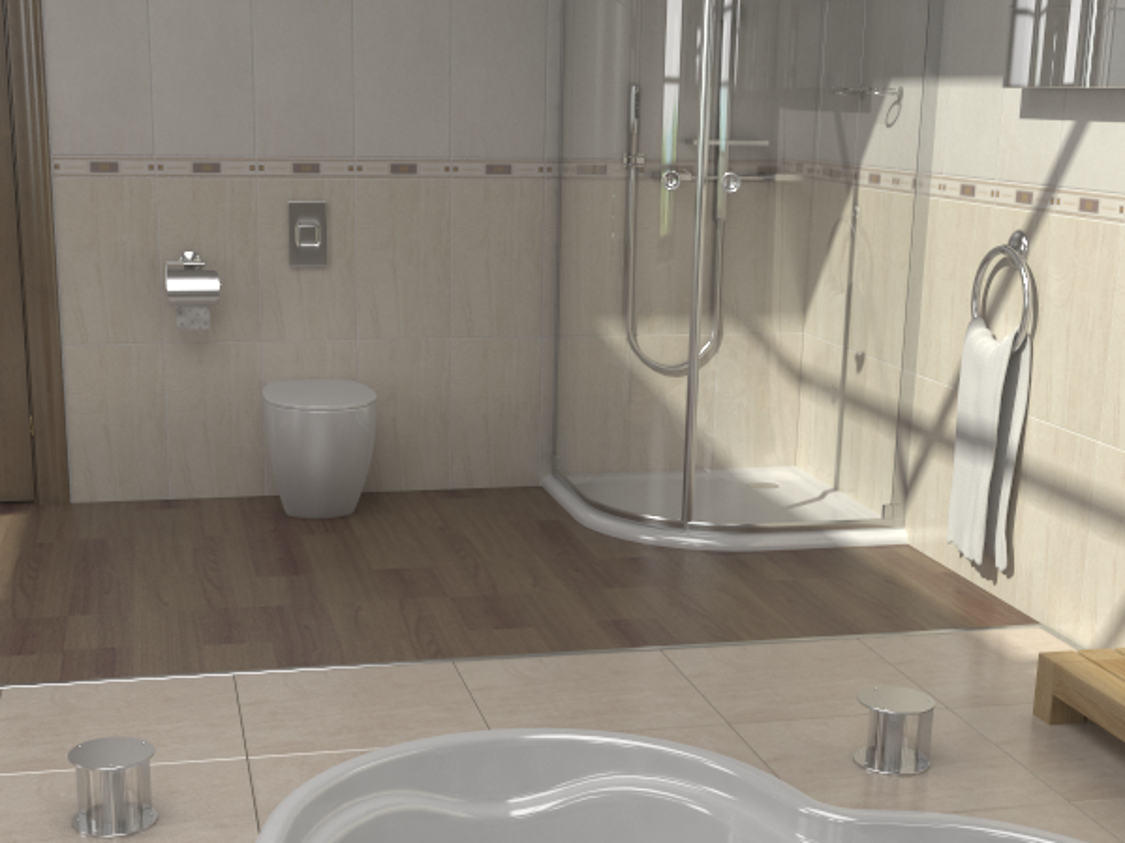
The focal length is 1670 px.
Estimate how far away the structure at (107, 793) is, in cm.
297.2
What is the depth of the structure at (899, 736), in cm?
329.3
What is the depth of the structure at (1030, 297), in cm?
424.8
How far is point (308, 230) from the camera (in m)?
5.19
